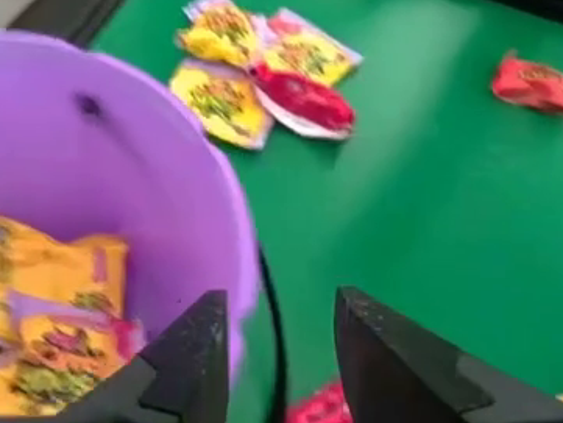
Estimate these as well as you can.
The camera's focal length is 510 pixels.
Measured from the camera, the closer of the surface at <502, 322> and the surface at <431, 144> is the surface at <502, 322>.
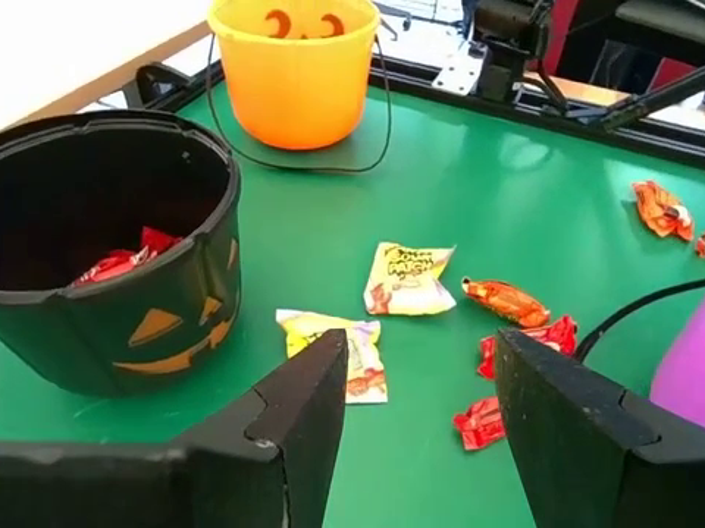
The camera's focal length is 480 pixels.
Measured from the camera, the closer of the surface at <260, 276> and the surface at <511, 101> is the surface at <260, 276>.
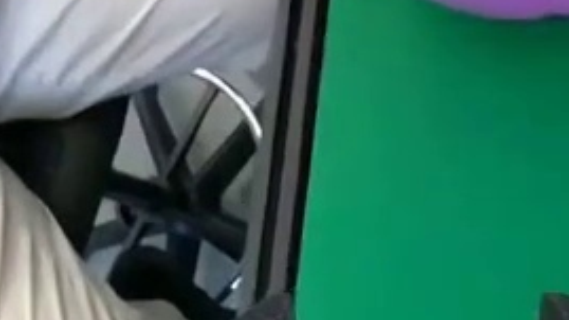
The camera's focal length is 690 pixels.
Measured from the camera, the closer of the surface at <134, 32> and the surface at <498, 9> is the surface at <498, 9>.
